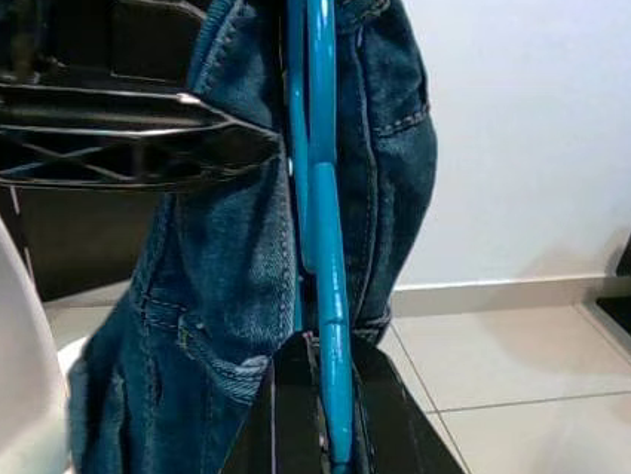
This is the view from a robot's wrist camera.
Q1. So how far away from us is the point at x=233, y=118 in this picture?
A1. approx. 143 mm

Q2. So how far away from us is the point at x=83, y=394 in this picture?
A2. approx. 271 mm

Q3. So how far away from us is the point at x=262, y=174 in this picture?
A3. approx. 151 mm

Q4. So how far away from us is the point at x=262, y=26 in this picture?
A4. approx. 141 mm

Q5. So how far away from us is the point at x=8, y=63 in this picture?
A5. approx. 144 mm

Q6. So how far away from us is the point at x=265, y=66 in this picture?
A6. approx. 145 mm

